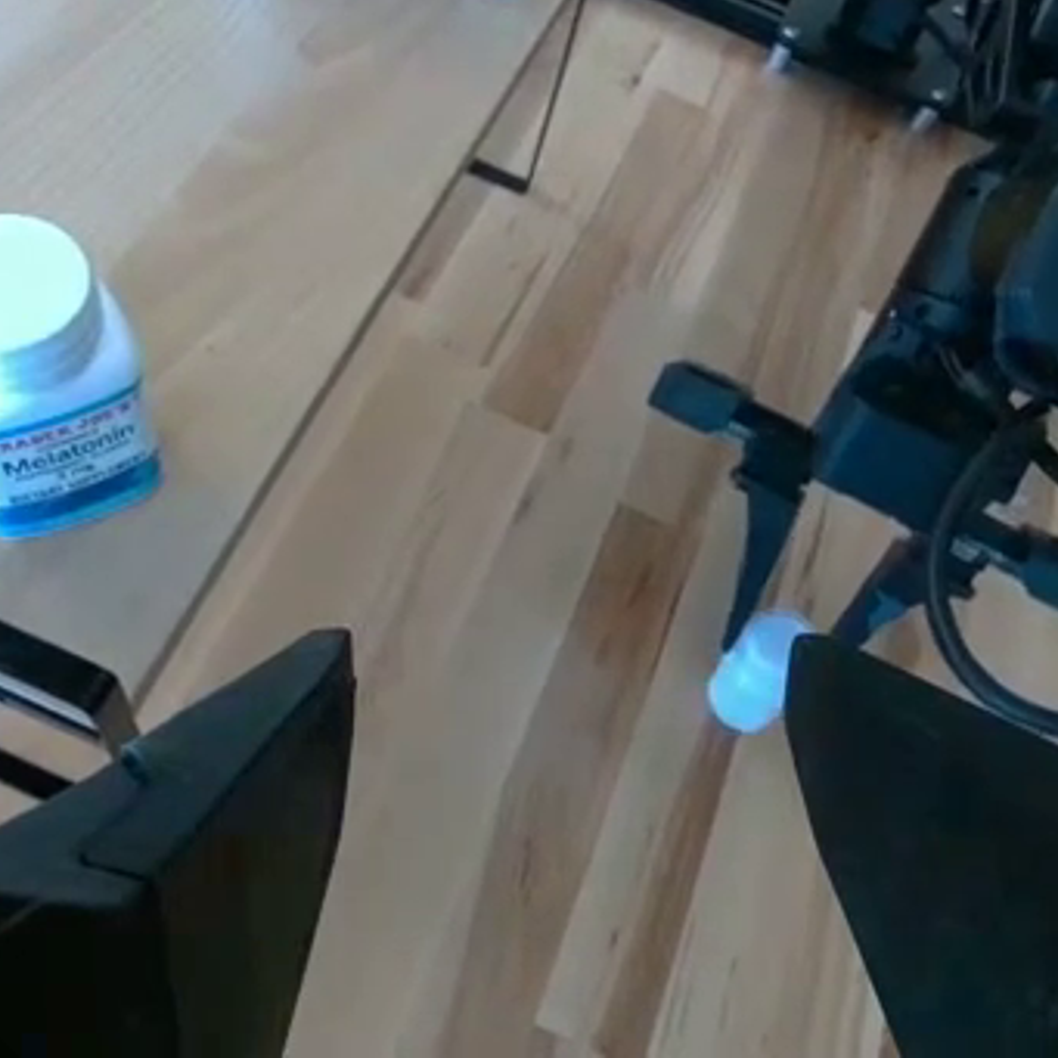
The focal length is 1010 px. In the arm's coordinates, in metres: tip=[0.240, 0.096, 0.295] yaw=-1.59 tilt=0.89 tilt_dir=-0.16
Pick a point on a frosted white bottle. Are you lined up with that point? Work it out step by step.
Frosted white bottle: at (20, 339)
Where the gripper would land if lowered vertically: (390, 980)
Offset right in the picture ≈ -0.102 m
Offset up in the picture ≈ 0.101 m
Picture right, in the arm's axes = (cos(yaw), sin(yaw)) = (cos(-1.59), sin(-1.59)) = (-0.019, -1.000)
Picture up, in the arm's axes = (-sin(yaw), cos(yaw)) = (1.000, -0.019)
Move = offset right · picture right + offset up · picture up = -0.102 · (-0.019, -1.000) + 0.101 · (1.000, -0.019) = (0.103, 0.100) m
Target = tip + move = (0.240, 0.096) + (0.103, 0.100) = (0.343, 0.196) m
Distance to move = √(0.103² + 0.100²) = 0.144 m
Lined up (within 0.02 m)? 0.144 ≥ 0.02, so no
